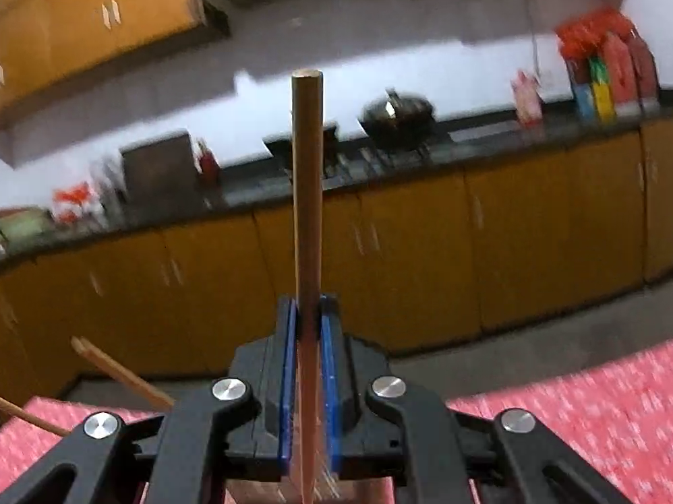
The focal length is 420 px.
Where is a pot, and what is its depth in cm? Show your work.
Location: (397, 122)
Opposite edges: (372, 142), (427, 100)
Span in pixels = sqrt((427 - 372)^2 + (142 - 100)^2) = 69 px
True span ≈ 28.0 cm
Distance = focal length * true span / span in pixels = 420 * 28.0 / 69 = 170.4 cm
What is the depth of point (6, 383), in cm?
128.7
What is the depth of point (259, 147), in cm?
200.5
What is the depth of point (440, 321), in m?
1.495
